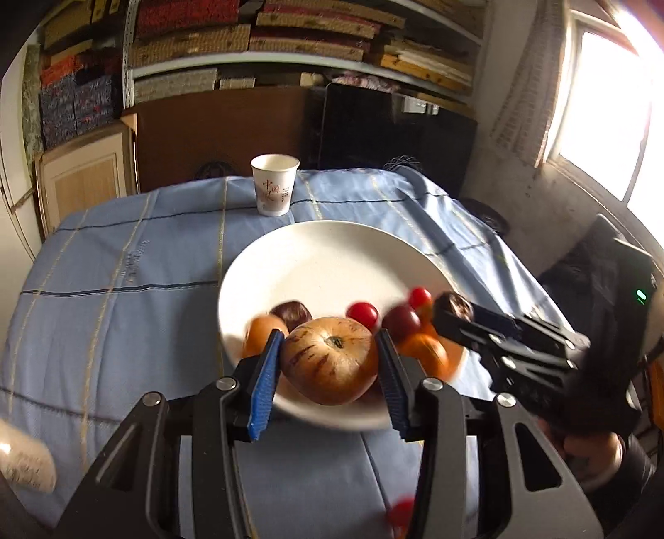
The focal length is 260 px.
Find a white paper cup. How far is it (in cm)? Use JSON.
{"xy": [274, 184], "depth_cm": 35.0}
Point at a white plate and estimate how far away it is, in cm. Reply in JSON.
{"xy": [332, 256], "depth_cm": 32.9}
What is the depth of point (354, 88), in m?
0.914
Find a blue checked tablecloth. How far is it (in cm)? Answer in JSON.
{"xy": [125, 269], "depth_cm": 26.6}
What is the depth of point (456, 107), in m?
1.157
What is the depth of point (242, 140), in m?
1.003
